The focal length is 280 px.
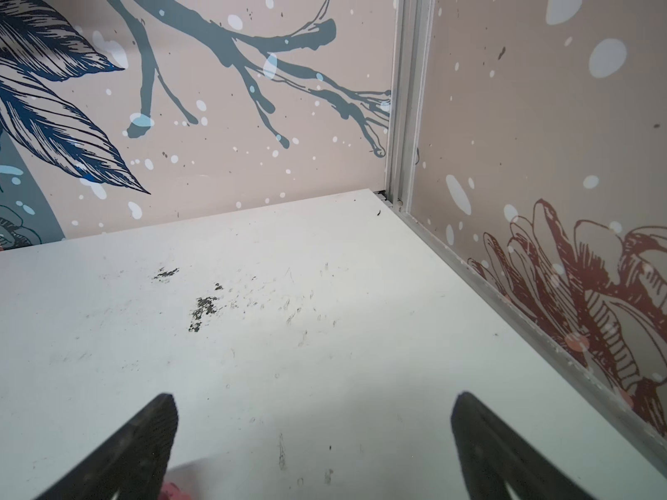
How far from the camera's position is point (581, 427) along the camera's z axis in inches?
7.94

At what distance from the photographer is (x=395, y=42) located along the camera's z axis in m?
0.427

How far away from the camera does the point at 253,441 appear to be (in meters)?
0.193

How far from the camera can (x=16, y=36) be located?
12.19 inches

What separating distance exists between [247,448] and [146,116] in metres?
0.425

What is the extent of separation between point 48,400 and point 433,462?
0.296 m

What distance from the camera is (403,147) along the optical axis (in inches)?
19.27

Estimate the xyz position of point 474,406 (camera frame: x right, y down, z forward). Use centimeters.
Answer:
(4.1, 4.4, 8.8)

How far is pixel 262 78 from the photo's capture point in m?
0.408

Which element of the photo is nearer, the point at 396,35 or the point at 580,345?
the point at 580,345

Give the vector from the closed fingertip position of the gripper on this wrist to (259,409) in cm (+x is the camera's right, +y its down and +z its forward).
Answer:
(-4.9, 6.4, 11.5)

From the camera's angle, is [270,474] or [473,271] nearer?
[270,474]

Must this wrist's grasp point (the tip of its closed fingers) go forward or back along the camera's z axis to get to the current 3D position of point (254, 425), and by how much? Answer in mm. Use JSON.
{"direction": "forward", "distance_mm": 106}

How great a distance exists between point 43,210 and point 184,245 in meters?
0.236

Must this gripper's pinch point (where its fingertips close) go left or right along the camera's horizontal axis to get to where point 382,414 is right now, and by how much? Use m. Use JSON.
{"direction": "right", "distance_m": 0.042}

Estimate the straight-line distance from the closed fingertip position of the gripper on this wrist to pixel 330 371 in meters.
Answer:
0.147

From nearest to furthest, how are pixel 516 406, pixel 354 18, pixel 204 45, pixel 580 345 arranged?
pixel 516 406
pixel 580 345
pixel 204 45
pixel 354 18

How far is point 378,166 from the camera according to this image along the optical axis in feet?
1.728

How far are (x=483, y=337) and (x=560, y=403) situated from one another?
63 mm

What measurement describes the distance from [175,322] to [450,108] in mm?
415

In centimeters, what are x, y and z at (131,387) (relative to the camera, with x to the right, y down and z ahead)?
(-16.8, 10.6, 22.3)

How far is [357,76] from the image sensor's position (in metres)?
0.442

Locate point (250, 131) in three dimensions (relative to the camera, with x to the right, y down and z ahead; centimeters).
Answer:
(-13.5, -17.8, 43.9)

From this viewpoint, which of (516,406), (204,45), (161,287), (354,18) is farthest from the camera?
(354,18)

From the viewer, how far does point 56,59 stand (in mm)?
330

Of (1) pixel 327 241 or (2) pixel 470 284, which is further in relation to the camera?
(1) pixel 327 241

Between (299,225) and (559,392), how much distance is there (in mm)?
328
